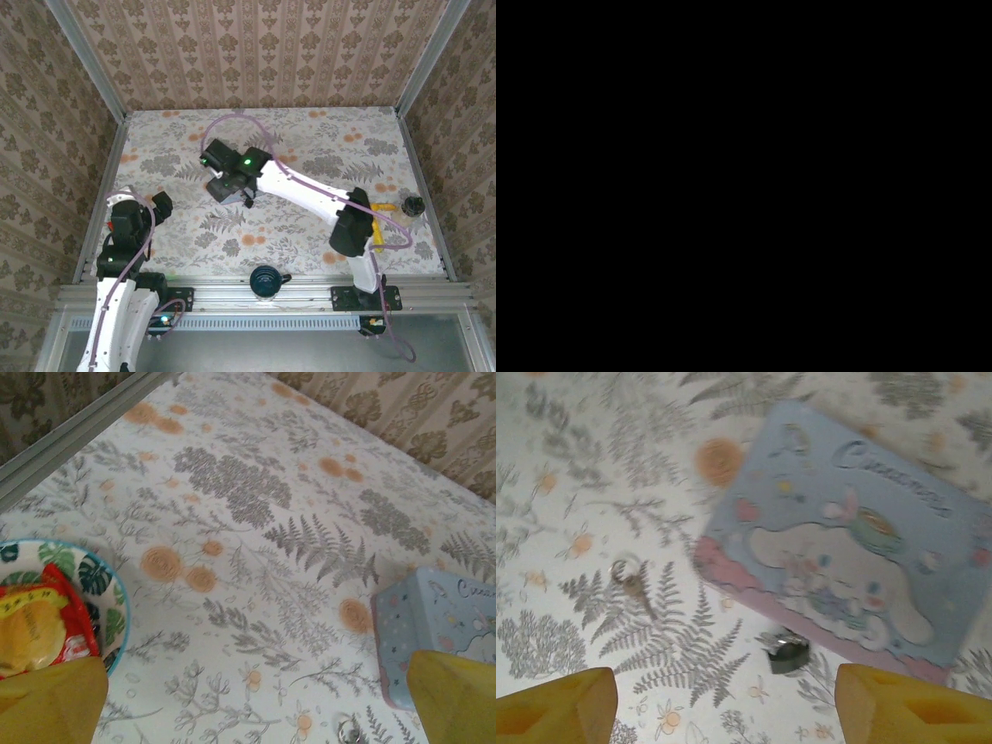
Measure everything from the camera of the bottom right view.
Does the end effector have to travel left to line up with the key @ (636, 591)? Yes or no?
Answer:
yes
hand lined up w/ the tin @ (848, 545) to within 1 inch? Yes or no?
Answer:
no
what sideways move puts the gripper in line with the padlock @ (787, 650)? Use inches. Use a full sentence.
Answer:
The sideways correction needed to align the end effector with the padlock @ (787, 650) is 2.0 inches right.
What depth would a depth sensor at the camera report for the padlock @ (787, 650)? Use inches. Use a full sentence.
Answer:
Looking through the camera, the padlock @ (787, 650) is about 10.3 inches away.
